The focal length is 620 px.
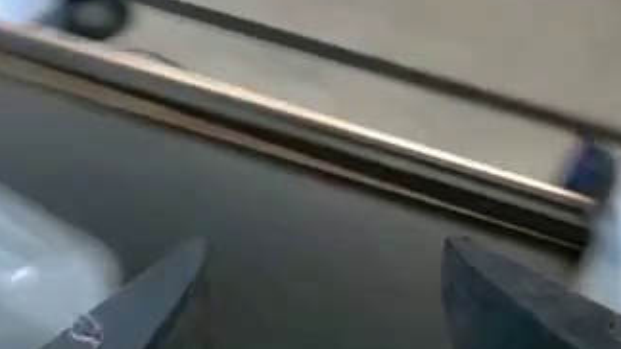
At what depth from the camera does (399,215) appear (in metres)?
0.405

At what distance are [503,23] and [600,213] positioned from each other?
161.1 centimetres

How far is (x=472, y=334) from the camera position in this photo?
94 millimetres

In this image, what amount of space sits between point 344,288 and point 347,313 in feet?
0.053

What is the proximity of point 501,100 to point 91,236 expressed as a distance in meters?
1.438

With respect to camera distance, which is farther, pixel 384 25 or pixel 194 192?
pixel 384 25

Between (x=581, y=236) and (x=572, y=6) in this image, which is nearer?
(x=581, y=236)

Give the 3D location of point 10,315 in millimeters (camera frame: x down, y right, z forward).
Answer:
(78, -166, 337)

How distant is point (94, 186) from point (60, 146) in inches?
1.84

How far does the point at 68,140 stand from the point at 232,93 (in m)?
0.122

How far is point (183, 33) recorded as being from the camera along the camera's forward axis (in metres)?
1.774

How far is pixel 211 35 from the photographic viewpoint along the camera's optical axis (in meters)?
1.773

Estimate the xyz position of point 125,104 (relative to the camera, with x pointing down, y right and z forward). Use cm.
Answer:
(-5.3, -13.9, 46.0)

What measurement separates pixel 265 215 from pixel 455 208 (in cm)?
12.4

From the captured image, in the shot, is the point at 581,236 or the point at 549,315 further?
the point at 581,236

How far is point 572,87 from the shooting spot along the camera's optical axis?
1.696 m

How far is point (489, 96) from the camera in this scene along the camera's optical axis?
5.443ft

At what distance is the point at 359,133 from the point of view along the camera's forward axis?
42.6cm

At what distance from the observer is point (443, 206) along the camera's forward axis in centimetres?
41.1

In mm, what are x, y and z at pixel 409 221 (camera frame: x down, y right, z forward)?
(30, 63, 402)

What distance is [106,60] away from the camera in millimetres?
463

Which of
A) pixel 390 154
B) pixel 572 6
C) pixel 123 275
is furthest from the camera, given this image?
pixel 572 6

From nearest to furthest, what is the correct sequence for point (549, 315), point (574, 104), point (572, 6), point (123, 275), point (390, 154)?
point (549, 315) → point (123, 275) → point (390, 154) → point (574, 104) → point (572, 6)
